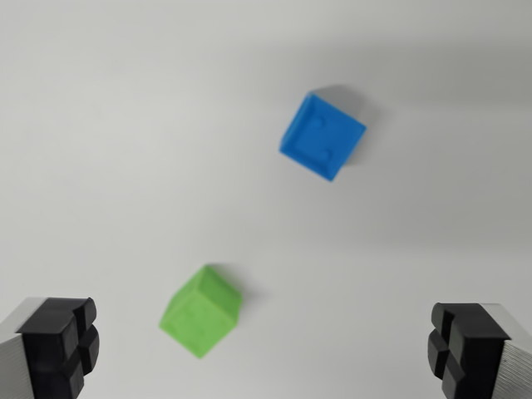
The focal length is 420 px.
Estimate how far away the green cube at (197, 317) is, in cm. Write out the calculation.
True size: about 7.6 cm
Endpoints: (176, 340), (230, 283)
Apparent size = sqrt((230 - 176)^2 + (340 - 283)^2) = 79 px
Depth = focal length * true size / apparent size = 420 * 7.6 / 79 = 40.4 cm
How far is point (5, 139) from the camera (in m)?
0.41
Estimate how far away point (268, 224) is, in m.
0.43
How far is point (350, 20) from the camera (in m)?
0.37
